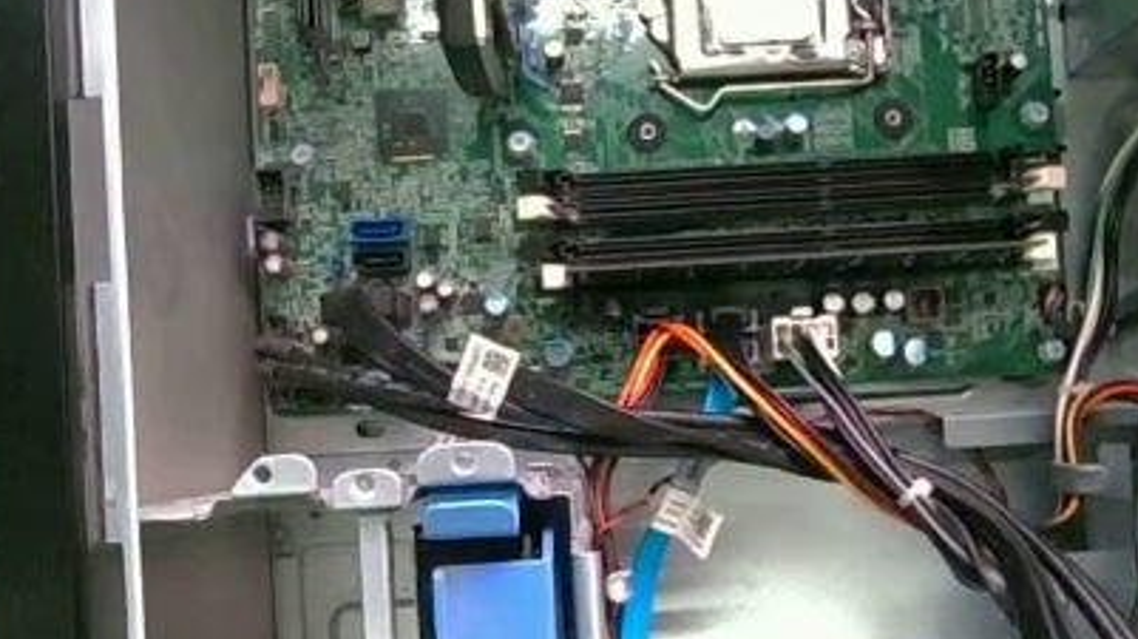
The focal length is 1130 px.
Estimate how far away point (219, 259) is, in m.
0.308
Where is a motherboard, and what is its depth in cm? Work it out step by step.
Location: (645, 24)
Edge pixels: (251, 52), (1048, 52)
Size in pixels = 1048 - 251 = 797 px
True size ≈ 24.4 cm
Depth = focal length · true size / size in pixels = 1130 · 24.4 / 797 = 34.6 cm
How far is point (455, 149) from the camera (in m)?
0.340
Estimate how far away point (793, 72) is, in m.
0.337
